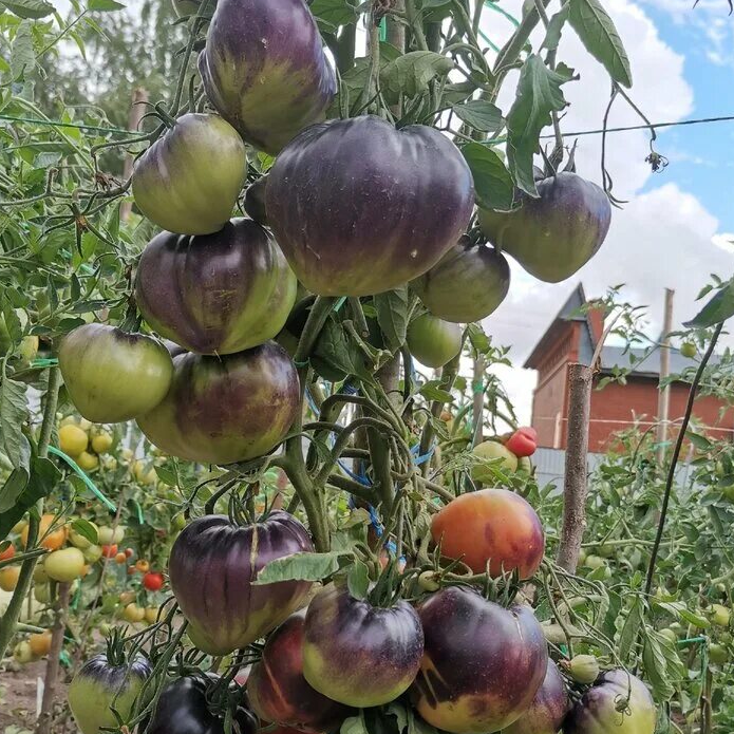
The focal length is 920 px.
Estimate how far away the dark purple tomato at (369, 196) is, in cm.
52.4
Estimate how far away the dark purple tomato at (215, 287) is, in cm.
59.5
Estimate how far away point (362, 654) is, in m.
0.581
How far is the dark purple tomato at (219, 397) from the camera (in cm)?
62.6
